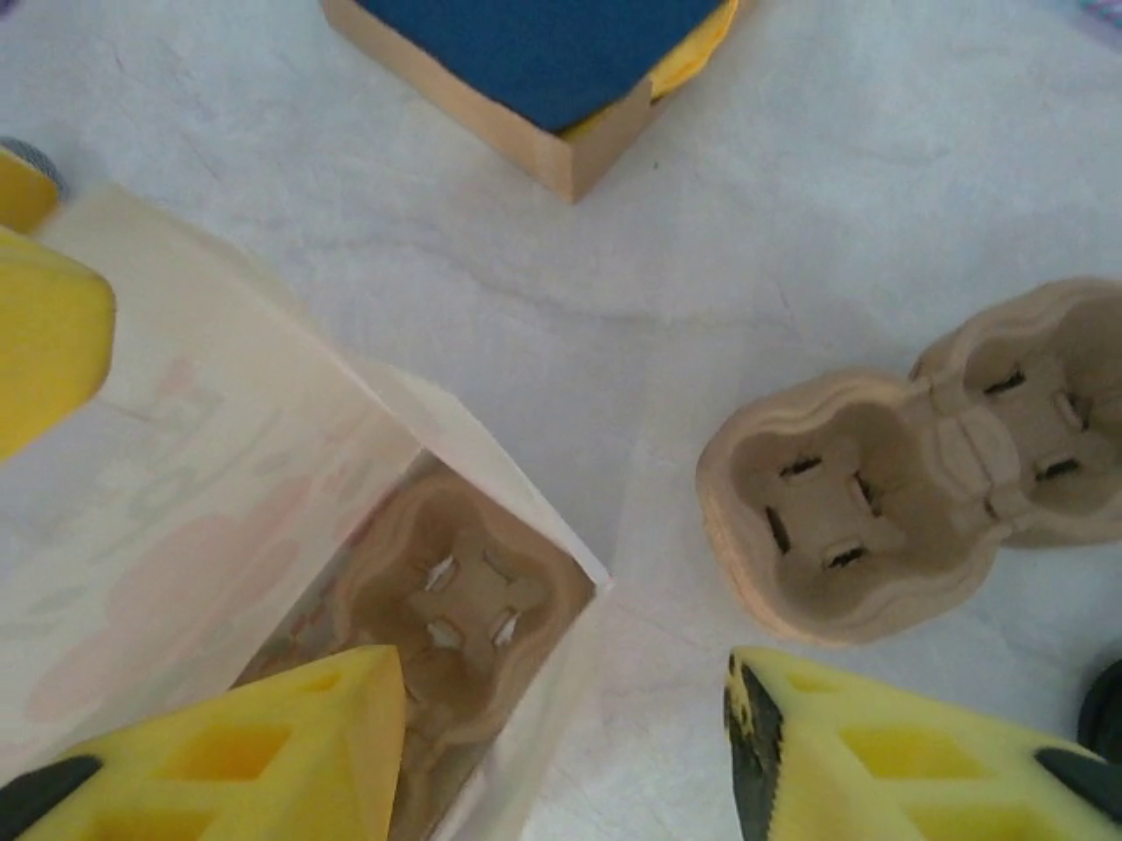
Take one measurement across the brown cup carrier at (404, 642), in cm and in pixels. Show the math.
True span ≈ 9.5 cm
Edges: (337, 597), (509, 714)
Apparent span = √((509 - 337)² + (714 - 597)²) = 208 px
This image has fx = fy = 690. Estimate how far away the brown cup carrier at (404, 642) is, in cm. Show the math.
Distance from the camera = focal length · true span / apparent span = 690 · 9.5 / 208 = 31.5 cm
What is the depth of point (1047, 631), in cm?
34.5
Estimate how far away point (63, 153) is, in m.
0.428
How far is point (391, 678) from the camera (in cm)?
8.9
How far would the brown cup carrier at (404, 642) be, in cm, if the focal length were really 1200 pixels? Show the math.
Distance from the camera = focal length · true span / apparent span = 1200 · 9.5 / 208 = 54.8 cm
